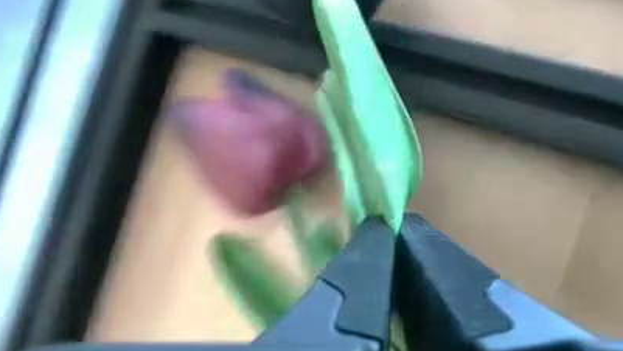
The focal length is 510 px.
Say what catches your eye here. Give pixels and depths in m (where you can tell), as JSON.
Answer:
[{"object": "pink-headed tulip", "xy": [250, 149], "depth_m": 0.149}, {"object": "green leaf", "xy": [376, 187]}]

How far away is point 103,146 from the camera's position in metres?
0.190

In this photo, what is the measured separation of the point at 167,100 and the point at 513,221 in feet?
0.415

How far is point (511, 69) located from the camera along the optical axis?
0.126 meters

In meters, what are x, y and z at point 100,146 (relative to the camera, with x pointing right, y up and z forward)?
(-0.077, 0.011, 0.191)

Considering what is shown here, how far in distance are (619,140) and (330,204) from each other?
8.1 centimetres

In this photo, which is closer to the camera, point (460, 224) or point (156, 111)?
point (460, 224)

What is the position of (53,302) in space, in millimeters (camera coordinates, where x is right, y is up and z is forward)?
(-94, -46, 195)

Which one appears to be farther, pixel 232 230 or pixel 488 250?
pixel 232 230

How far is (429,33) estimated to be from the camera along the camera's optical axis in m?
0.136

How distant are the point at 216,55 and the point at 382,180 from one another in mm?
97

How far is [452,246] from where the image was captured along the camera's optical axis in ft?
0.275

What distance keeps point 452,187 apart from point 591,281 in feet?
0.140

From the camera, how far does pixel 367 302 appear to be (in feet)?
0.218

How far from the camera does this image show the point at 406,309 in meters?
0.089

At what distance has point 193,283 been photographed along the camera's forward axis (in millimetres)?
183

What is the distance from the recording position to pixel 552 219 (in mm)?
130

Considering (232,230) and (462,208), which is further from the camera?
(232,230)
